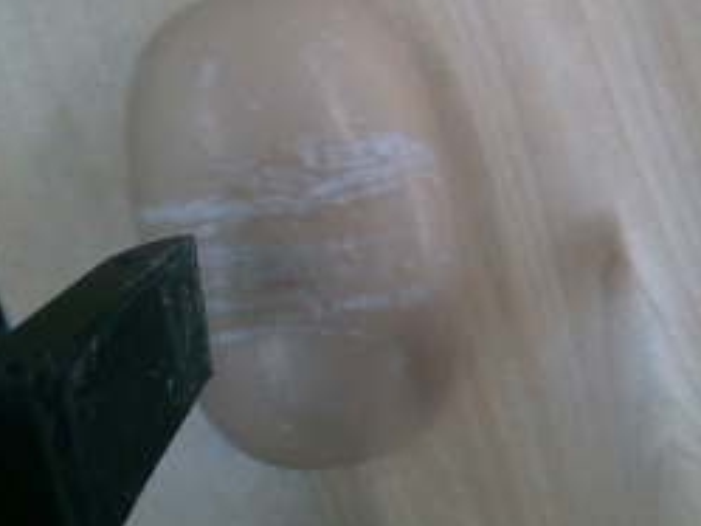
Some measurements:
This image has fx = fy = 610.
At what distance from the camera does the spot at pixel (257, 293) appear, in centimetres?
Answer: 10.8 centimetres
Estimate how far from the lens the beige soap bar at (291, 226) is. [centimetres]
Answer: 11.7 centimetres
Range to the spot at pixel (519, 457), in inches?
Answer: 5.3 inches
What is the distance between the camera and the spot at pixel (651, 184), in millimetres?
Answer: 123 millimetres
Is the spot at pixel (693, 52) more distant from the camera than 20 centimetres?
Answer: no
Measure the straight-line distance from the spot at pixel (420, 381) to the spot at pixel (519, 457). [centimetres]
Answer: 3.0 centimetres
